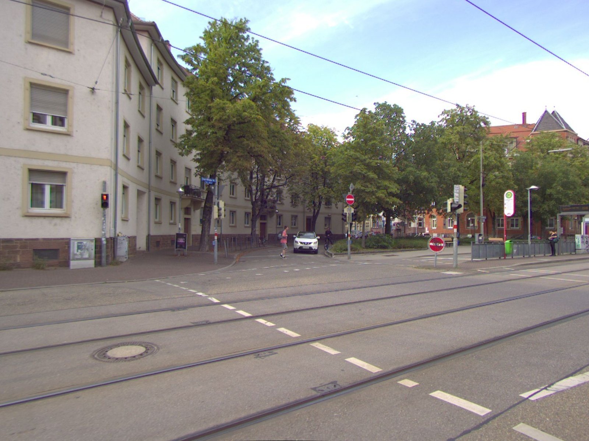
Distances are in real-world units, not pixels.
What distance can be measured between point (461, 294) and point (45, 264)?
541 inches

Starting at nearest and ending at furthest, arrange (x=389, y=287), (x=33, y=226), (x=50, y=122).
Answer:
(x=389, y=287)
(x=33, y=226)
(x=50, y=122)

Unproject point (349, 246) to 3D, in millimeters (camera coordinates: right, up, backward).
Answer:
(4028, -1833, -26921)

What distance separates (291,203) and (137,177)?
23878mm

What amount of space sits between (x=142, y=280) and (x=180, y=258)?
6598 millimetres

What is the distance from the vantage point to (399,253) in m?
25.1

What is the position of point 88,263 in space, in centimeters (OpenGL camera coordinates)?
(-782, -158, -1357)

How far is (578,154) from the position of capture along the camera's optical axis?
51.9 metres

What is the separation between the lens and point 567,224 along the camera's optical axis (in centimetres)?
5877

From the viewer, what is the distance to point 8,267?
12278mm

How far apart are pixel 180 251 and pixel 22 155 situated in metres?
10.2

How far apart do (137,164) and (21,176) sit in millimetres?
7927

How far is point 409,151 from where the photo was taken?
36017mm

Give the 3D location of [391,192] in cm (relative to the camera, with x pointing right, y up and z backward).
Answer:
(911, 255, -3449)

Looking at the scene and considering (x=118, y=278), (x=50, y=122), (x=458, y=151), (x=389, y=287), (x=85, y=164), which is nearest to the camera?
(x=389, y=287)

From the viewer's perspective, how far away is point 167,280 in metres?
11.0

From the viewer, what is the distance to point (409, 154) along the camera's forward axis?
33978mm

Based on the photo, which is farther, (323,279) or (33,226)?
(33,226)

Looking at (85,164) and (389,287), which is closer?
(389,287)

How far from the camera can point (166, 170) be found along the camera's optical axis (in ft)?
86.9

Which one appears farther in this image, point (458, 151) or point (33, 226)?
point (458, 151)

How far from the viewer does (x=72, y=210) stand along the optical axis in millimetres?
13612

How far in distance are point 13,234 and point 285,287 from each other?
10332mm
